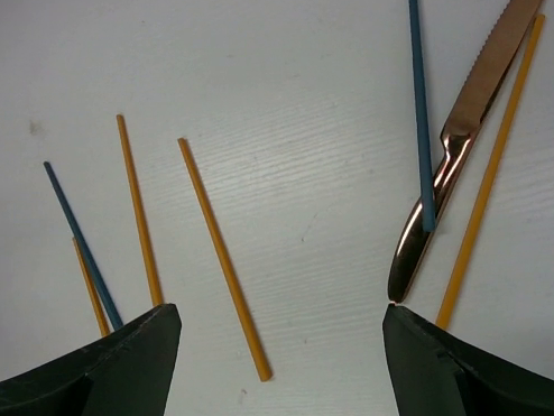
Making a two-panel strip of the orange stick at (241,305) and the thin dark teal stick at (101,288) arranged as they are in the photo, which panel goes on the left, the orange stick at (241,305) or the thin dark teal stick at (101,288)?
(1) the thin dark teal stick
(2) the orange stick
1
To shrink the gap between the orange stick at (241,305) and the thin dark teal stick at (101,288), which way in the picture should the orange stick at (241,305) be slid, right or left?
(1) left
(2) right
1
